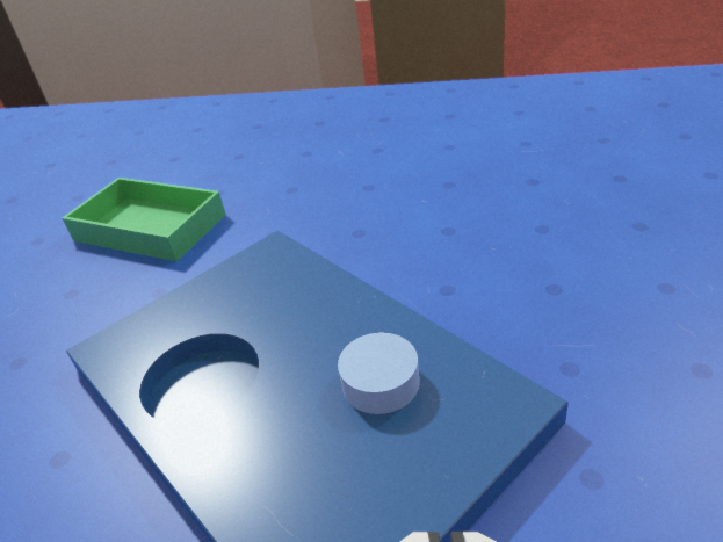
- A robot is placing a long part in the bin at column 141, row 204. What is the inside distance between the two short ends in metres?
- Approx. 0.077 metres
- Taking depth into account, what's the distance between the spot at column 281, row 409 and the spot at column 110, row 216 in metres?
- Approx. 0.222 metres
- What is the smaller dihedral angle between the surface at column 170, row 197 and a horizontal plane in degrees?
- Approx. 90°
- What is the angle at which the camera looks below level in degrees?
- Approx. 38°
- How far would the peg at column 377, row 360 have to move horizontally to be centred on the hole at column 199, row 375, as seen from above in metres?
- Approx. 0.077 metres
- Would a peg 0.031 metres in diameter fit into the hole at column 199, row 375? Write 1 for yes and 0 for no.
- 1
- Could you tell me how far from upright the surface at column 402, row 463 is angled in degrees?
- Approx. 90°
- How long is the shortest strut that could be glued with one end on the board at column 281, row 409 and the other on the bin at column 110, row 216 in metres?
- Approx. 0.038 metres
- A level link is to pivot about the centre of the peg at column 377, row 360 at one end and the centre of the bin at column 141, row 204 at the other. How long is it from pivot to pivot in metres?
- Approx. 0.209 metres
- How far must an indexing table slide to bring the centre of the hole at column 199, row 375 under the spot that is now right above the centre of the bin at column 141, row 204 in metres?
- Approx. 0.156 metres
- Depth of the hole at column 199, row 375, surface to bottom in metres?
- Approx. 0.011 metres
